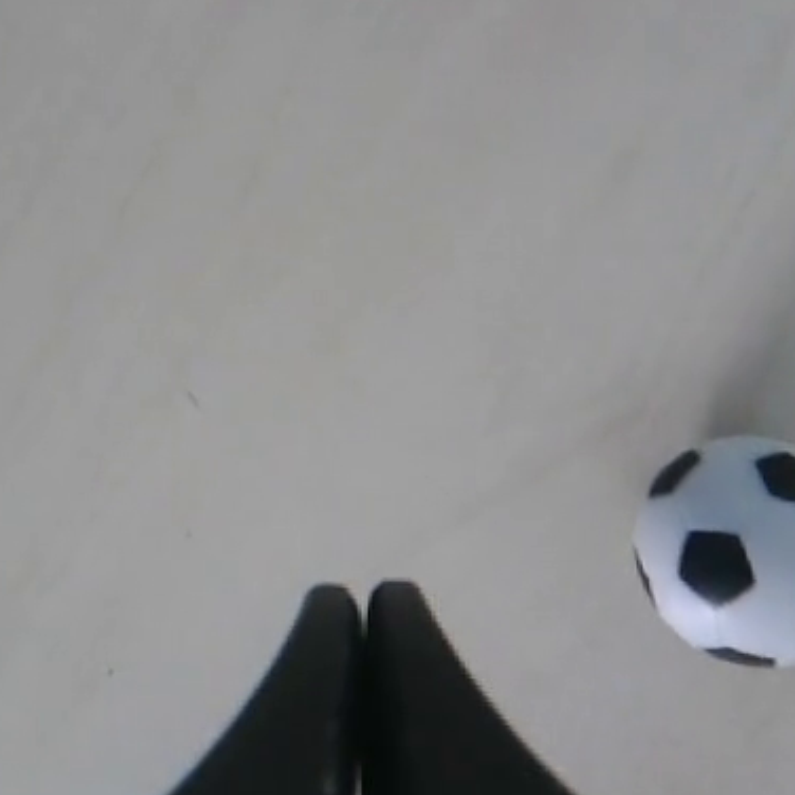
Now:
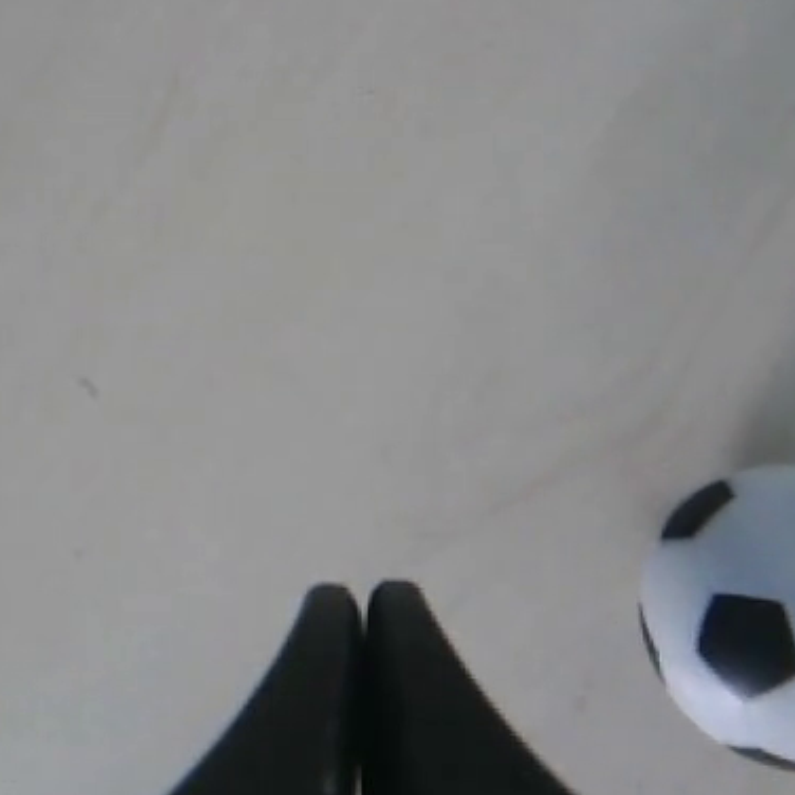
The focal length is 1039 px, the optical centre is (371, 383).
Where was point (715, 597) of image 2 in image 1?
[690, 534]
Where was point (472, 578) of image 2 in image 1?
[501, 538]
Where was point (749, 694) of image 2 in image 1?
[718, 604]
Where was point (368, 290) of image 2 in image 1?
[410, 314]
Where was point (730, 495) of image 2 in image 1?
[698, 460]
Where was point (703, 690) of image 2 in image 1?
[683, 605]
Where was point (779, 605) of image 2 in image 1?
[736, 537]
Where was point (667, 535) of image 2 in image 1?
[653, 492]
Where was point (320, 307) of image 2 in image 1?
[372, 329]
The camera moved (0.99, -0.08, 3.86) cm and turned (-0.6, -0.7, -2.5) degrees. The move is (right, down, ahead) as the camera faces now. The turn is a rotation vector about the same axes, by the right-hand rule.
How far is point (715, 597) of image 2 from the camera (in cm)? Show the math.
Same point in image 1: (690, 534)
Lens distortion: small
Without the rotation = (690, 534) rotated by (0.6, 0.7, 2.5) degrees = (697, 538)
Parallax in y = 538 - 597 = -59 px
Pixels from centre = 538 - 383 = 155 px
Depth = (focal length * move down - pixels from centre * move ahead) / parallax = (1039 * (-0.08) - 155 * 3.86) / (-59) = (-83.12 - 598.3) / (-59) = -681.42 / (-59) = 11.5 cm
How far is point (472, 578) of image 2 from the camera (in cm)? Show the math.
Same point in image 1: (501, 538)
Lens distortion: small
Without the rotation = (501, 538) rotated by (0.6, 0.7, 2.5) degrees = (507, 533)
Parallax in y = 533 - 578 = -45 px
Pixels from centre = 533 - 383 = 150 px
Depth = (focal length * move down - pixels from centre * move ahead) / parallax = (1039 * (-0.08) - 150 * 3.86) / (-45) = (-83.12 - 579) / (-45) = -662.12 / (-45) = 14.7 cm
